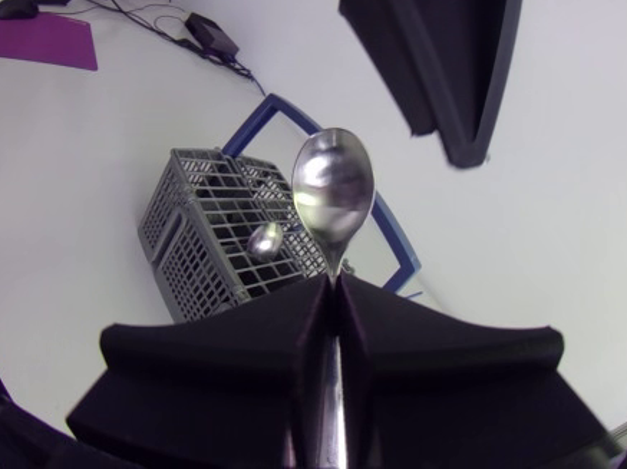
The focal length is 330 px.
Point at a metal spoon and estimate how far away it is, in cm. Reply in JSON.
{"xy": [332, 169], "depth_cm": 10.4}
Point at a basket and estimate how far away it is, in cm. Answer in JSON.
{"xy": [221, 195], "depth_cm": 28.8}
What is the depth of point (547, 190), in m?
0.609
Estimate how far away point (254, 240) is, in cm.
24.9
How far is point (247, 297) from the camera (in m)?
0.214
